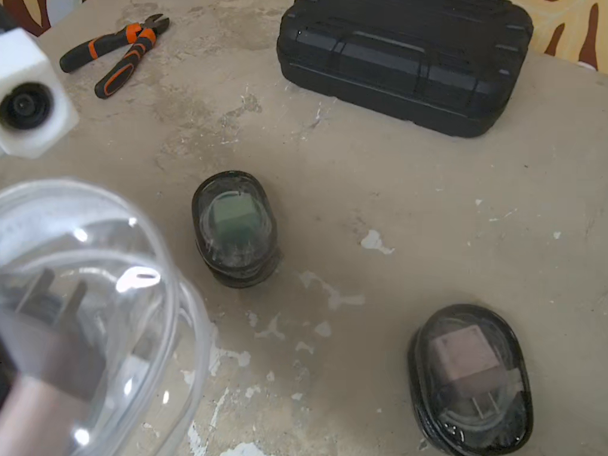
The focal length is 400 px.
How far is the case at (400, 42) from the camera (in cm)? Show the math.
Actual size ~ 24.0 cm
Edge pixels: (290, 7), (516, 80)
Size in the image = sqrt((516 - 290)**2 + (80 - 7)**2) = 237 px
Distance from the camera = focal length * actual size / size in the image = 400 * 24.0 / 237 = 40.5 cm
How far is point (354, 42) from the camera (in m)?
0.414
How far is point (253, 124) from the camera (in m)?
0.471
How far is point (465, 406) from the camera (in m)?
0.288
